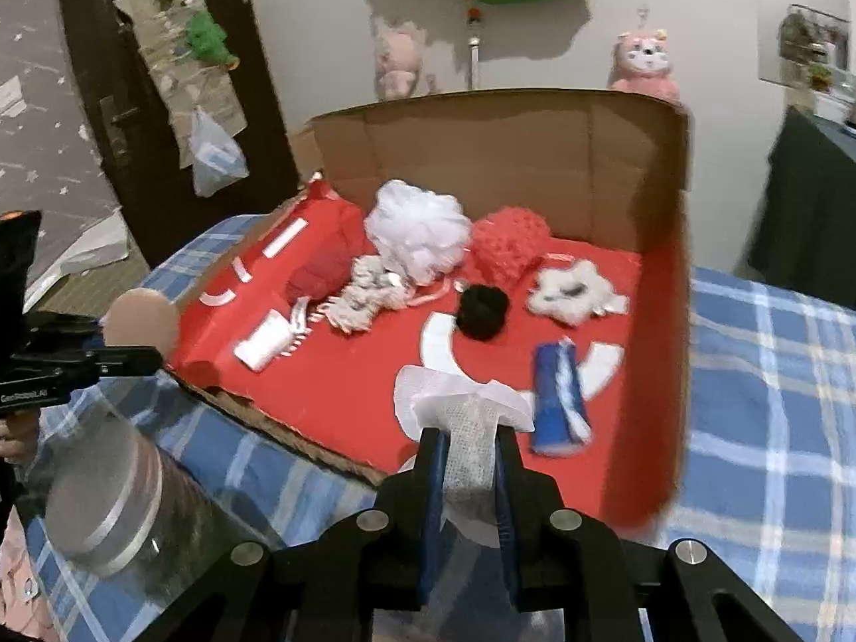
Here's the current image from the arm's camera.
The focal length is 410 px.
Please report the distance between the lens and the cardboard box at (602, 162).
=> 29.1cm
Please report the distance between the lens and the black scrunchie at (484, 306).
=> 26.6cm
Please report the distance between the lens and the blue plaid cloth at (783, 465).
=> 17.2cm
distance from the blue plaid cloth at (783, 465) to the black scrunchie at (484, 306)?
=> 21.4cm
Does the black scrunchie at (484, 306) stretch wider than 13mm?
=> yes
